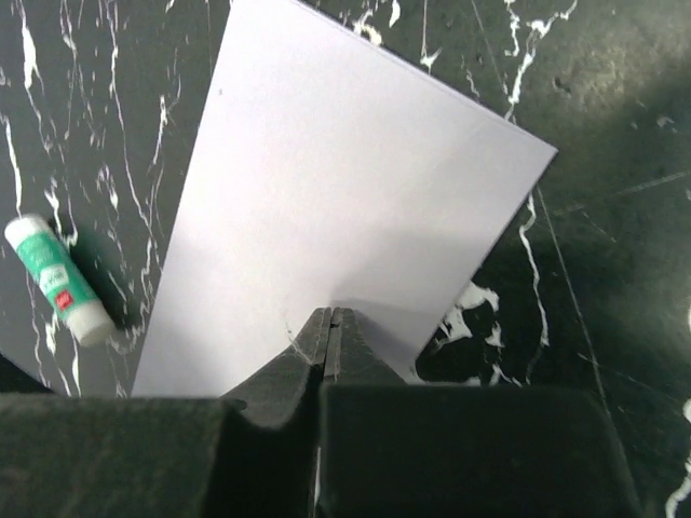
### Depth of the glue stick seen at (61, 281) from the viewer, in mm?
About 232 mm.

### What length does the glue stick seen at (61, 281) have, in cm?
About 7.8 cm.

